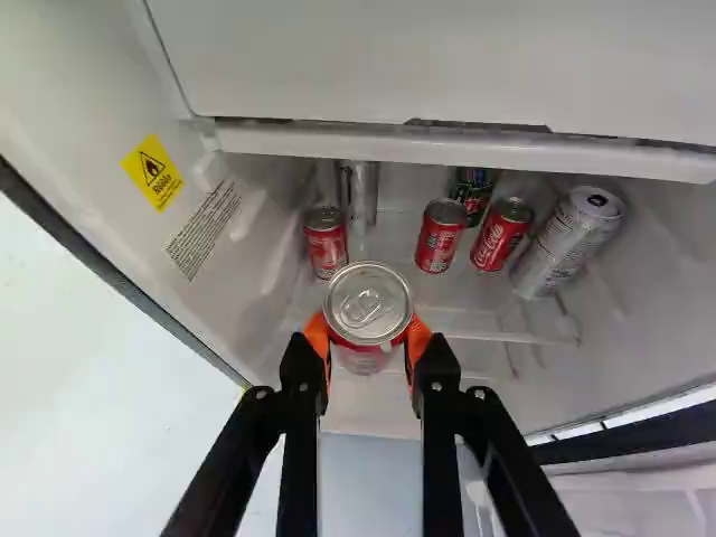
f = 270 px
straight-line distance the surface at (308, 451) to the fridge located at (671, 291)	0.328 meters.
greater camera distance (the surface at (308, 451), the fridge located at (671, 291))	The fridge located at (671, 291).
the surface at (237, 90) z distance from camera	0.144 meters.
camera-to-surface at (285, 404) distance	0.123 meters.
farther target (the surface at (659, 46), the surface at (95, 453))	The surface at (95, 453).
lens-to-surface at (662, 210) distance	0.238 meters.
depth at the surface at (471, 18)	0.110 meters.
